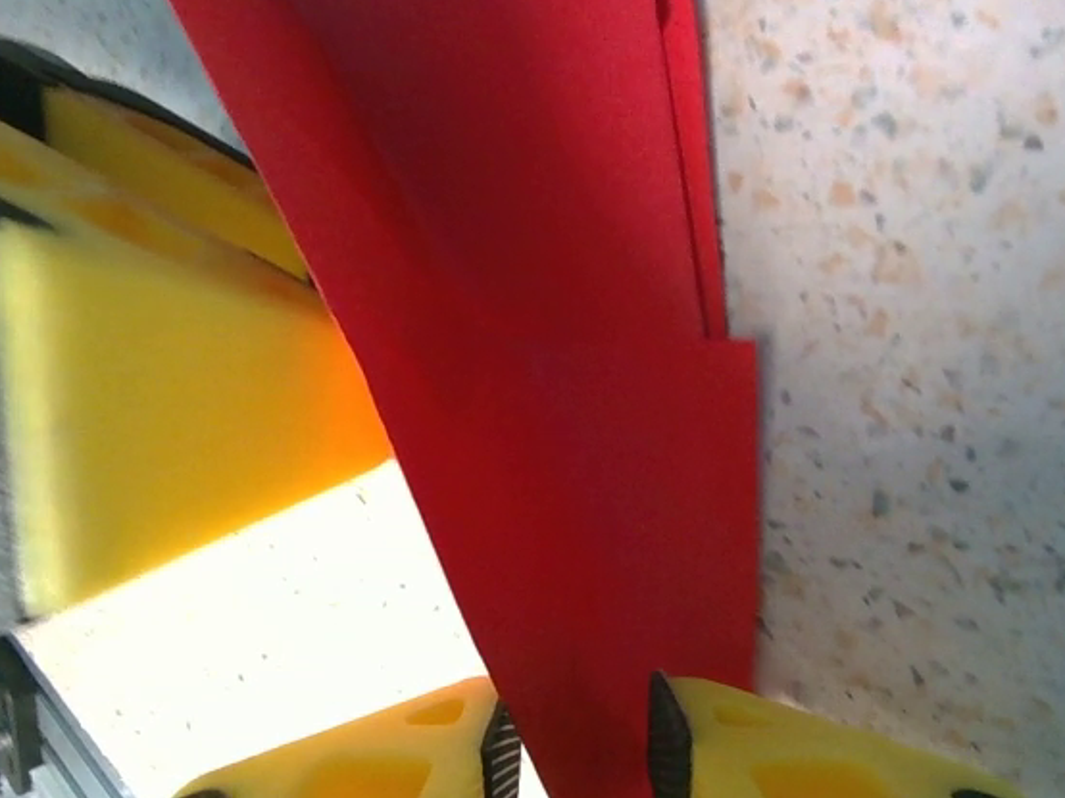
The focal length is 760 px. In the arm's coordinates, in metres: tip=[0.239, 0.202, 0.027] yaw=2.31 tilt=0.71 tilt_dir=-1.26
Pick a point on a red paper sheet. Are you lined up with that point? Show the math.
Red paper sheet: pixel (568, 423)
Spot straight below the gripper: (584, 712)
Offset right in the picture ≈ -0.013 m
Offset up in the picture ≈ 0.033 m
Picture right, in the arm's axes = (cos(yaw), sin(yaw)) = (cos(2.31), sin(2.31)) = (-0.674, 0.739)
Picture up, in the arm's axes = (-sin(yaw), cos(yaw)) = (-0.739, -0.674)
Move = offset right × picture right + offset up × picture up = -0.013 × (-0.674, 0.739) + 0.033 × (-0.739, -0.674) = (-0.016, -0.032) m
New position = tip + move = (0.239, 0.202) + (-0.016, -0.032) = (0.223, 0.170) m
Distance to move = √((-0.016)² + (-0.032)²) = 0.036 m
Lined up (within 0.02 m)? 0.036 ≥ 0.02, so no
